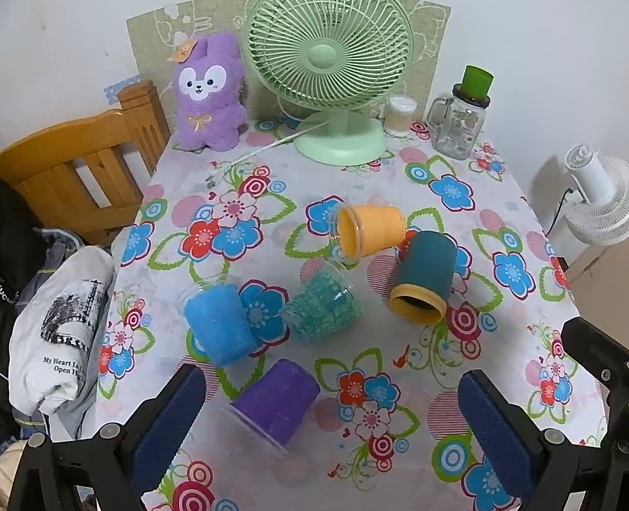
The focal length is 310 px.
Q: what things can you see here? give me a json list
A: ["cups", "table fan", "plush toy", "glass jar", "floral tablecloth", "wooden chair", "clothes", "white wall fan", "gripper jaws"]
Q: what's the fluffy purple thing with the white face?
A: a plush toy
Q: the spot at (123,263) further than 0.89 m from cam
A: No
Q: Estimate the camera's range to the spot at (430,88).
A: Approximately 0.550 m
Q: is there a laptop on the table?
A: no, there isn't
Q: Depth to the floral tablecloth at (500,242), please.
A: Approximately 0.423 m
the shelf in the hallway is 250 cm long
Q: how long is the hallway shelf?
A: the hallway shelf is 250 cm long.
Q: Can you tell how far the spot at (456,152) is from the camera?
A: Approximately 0.520 m
